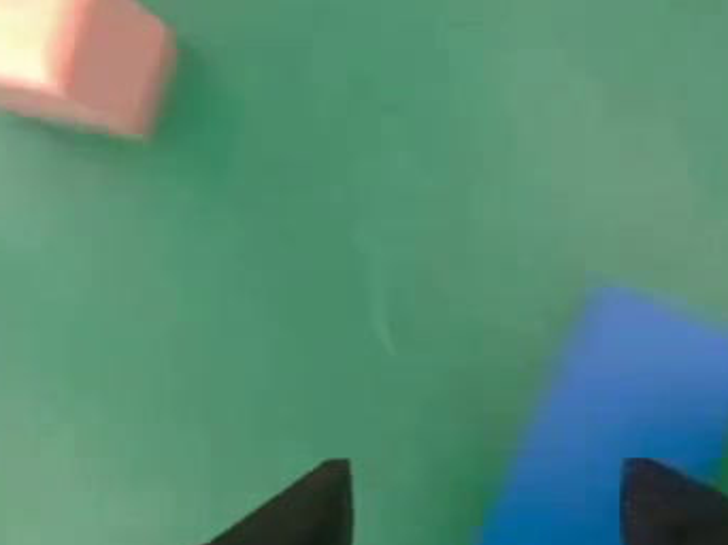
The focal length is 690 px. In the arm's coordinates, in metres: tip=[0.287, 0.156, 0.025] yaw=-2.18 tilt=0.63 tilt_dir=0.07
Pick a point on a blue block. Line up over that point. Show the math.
Blue block: pixel (607, 482)
Going straight down, the gripper lands at: (509, 479)
Error right in the picture: about 0.016 m
Error up in the picture: about -0.001 m
Picture right, in the arm's axes = (cos(yaw), sin(yaw)) = (cos(-2.18), sin(-2.18)) = (-0.572, -0.820)
Picture up, in the arm's axes = (-sin(yaw), cos(yaw)) = (0.820, -0.572)
Move = error right * picture right + error up * picture up = 0.016 * (-0.572, -0.820) + (-0.001) * (0.820, -0.572) = (-0.010, -0.013) m
New position = tip + move = (0.287, 0.156) + (-0.010, -0.013) = (0.277, 0.143) m
Distance to move = sqrt((-0.010)^2 + (-0.013)^2) = 0.016 m
Already lined up (within 0.02 m)? 0.016 < 0.02, so yes
